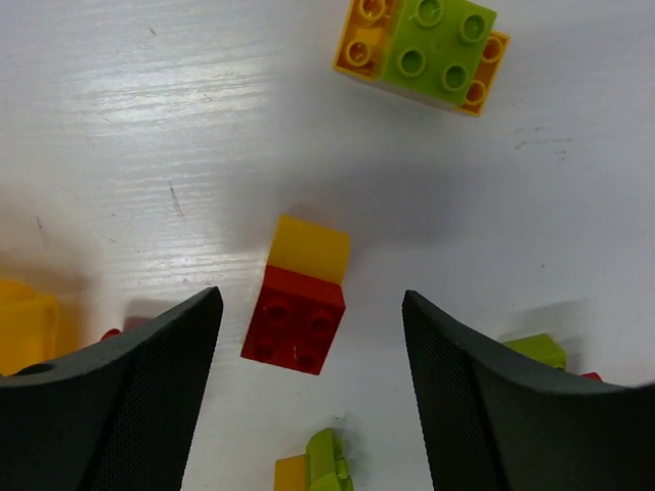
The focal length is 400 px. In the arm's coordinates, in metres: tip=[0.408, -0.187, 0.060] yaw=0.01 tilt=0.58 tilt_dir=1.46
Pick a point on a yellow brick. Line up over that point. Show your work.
Yellow brick: at (290, 470)
Spot straight below the gripper: (310, 295)
Gap right in the image ≈ -0.011 m
Gap up in the image ≈ -0.134 m
Image right, in the arm's axes = (cos(yaw), sin(yaw)) = (cos(0.01), sin(0.01)) = (1.000, 0.010)
Image up, in the arm's axes = (-sin(yaw), cos(yaw)) = (-0.010, 1.000)
Move = gap right * image right + gap up * image up = -0.011 * (1.000, 0.010) + (-0.134) * (-0.010, 1.000) = (-0.010, -0.134) m
New position = tip + move = (0.408, -0.187) + (-0.010, -0.134) = (0.398, -0.321) m
Length of the move = sqrt((-0.010)^2 + (-0.134)^2) = 0.134 m
Lined up before the move (within 0.02 m)? 0.134 >= 0.02, so no
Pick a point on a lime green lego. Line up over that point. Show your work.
Lime green lego: at (433, 55)
Spot straight below the gripper: (310, 295)
Gap right in the image ≈ 0.042 m
Gap up in the image ≈ 0.084 m
Image right, in the arm's axes = (cos(yaw), sin(yaw)) = (cos(0.01), sin(0.01)) = (1.000, 0.010)
Image up, in the arm's axes = (-sin(yaw), cos(yaw)) = (-0.010, 1.000)
Move = gap right * image right + gap up * image up = 0.042 * (1.000, 0.010) + 0.084 * (-0.010, 1.000) = (0.041, 0.084) m
New position = tip + move = (0.408, -0.187) + (0.041, 0.084) = (0.449, -0.103) m
Length of the move = sqrt(0.041^2 + 0.084^2) = 0.093 m
Lined up before the move (within 0.02 m)? 0.093 >= 0.02, so no
